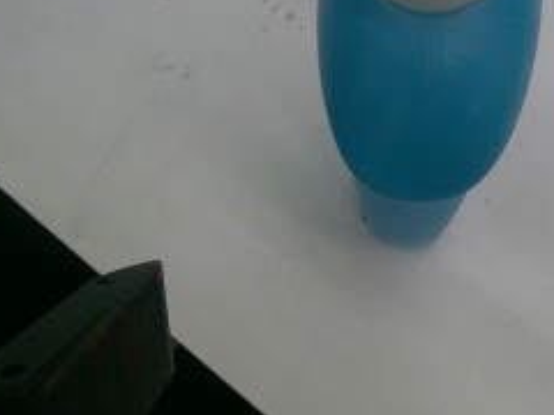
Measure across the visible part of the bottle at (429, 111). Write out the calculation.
Real size ≈ 4.8 cm
Edges: (326, 111), (520, 111)
Size in pixels = 520 - 326 = 194 px
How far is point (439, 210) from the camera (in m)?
0.173
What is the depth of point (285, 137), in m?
0.285
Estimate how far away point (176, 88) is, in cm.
29.4
